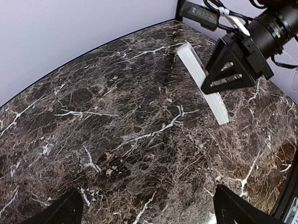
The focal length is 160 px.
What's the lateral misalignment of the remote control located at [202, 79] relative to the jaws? 79 mm right
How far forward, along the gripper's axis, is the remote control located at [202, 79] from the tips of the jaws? 158 mm
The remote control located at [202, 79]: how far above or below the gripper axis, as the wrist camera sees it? 42 mm up
